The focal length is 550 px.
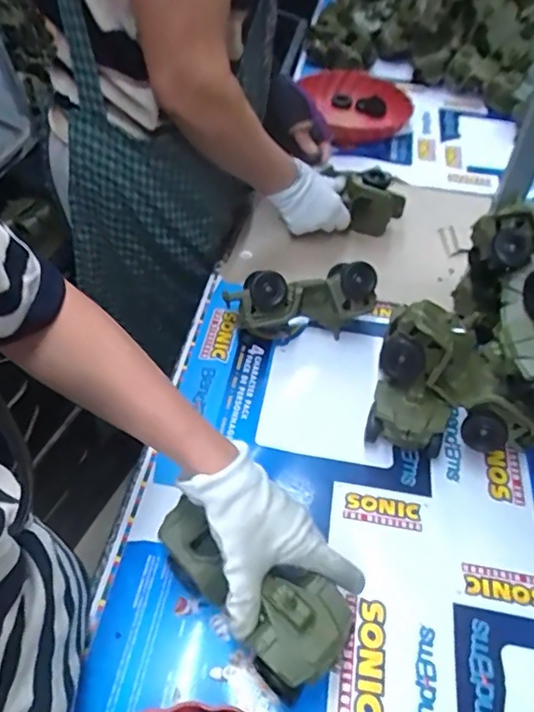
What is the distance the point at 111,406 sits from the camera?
42.2 cm

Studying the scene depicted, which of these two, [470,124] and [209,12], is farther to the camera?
[470,124]

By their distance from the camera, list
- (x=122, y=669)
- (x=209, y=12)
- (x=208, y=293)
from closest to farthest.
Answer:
(x=122, y=669), (x=209, y=12), (x=208, y=293)

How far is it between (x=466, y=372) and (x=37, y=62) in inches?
52.18

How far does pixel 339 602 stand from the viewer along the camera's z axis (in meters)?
0.44

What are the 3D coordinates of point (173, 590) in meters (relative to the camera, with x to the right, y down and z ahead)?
(-0.086, 0.216, 0.505)

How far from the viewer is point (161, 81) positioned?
56.0 centimetres

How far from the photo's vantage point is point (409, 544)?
54.1cm

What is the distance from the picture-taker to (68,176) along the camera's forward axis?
70.1 centimetres

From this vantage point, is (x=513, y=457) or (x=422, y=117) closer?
(x=513, y=457)

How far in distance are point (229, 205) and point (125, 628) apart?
1.840 ft

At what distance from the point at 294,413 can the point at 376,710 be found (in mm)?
332

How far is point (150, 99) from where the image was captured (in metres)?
0.61

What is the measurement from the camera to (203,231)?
77.0cm

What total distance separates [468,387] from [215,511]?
0.978ft

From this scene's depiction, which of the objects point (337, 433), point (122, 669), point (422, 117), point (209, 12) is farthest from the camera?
point (422, 117)

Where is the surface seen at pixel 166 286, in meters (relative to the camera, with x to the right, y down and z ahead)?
(-0.149, -0.103, 0.814)

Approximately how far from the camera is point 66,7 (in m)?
0.56

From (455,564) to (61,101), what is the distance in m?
0.67

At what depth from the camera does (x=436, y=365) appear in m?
0.55

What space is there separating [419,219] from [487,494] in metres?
0.46

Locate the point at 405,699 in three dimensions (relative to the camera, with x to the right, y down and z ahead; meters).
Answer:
(0.114, 0.284, 0.454)

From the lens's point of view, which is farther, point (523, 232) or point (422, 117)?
point (422, 117)
